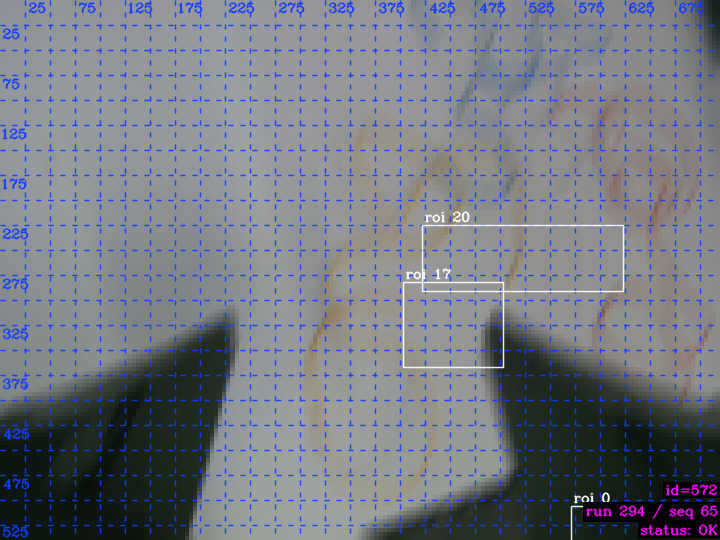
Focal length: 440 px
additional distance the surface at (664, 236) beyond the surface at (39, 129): 13.2 cm.
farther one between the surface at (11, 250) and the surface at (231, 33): The surface at (231, 33).
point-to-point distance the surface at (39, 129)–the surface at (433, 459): 37.0 cm.
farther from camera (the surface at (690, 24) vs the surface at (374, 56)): The surface at (690, 24).
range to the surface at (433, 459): 34.4 cm.
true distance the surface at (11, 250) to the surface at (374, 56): 30.1 cm.
